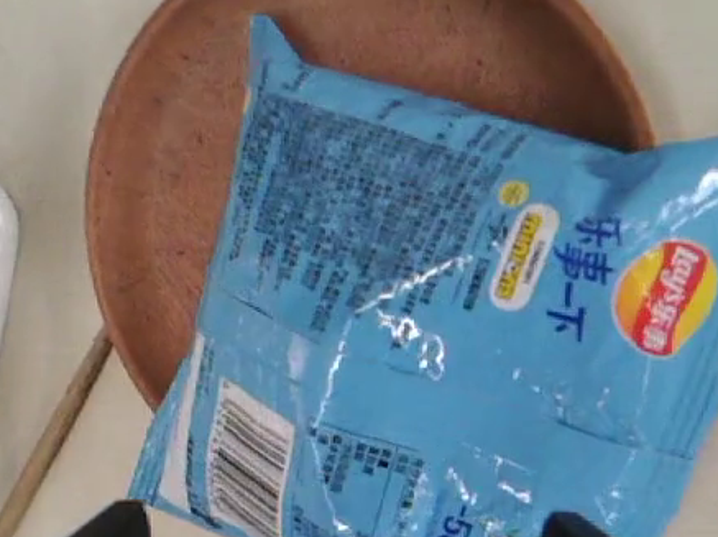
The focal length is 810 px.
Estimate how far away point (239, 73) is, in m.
0.209
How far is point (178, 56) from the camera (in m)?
0.211
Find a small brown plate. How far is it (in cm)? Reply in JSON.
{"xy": [534, 61], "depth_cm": 17.8}
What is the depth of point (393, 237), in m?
0.163
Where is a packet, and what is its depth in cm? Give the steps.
Location: (474, 319)
Endpoints: (218, 241), (702, 442)
Apparent span = √((702 − 218)² + (442 − 241)²) = 524 px
True span ≈ 10.4 cm
Distance from the camera = focal length × true span ÷ apparent span = 810 × 10.4 ÷ 524 = 16.1 cm
